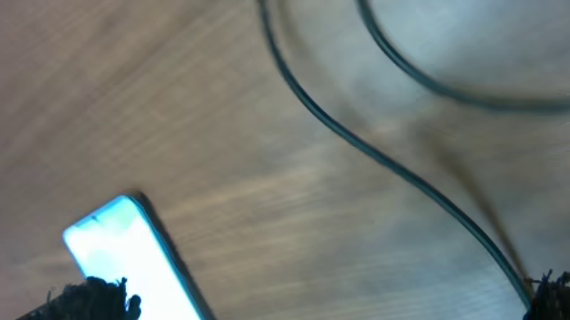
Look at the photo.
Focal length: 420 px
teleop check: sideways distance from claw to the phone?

Roughly 13.9 cm left for the phone.

